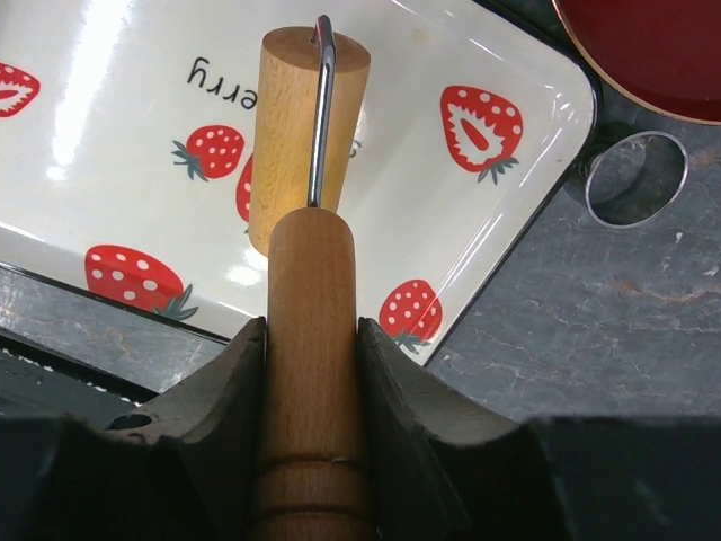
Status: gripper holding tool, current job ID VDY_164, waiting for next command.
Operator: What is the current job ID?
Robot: The job ID is VDY_164.
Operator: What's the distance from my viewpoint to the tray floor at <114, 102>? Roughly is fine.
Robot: 0.27 m
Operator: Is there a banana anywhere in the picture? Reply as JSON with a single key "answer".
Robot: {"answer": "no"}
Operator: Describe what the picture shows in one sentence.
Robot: A gripper holds a wooden-handled roller over a white tray decorated with strawberries, with a metal ring and part of a red dish nearby on a grey marbled surface.
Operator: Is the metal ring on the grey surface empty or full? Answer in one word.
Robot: Empty
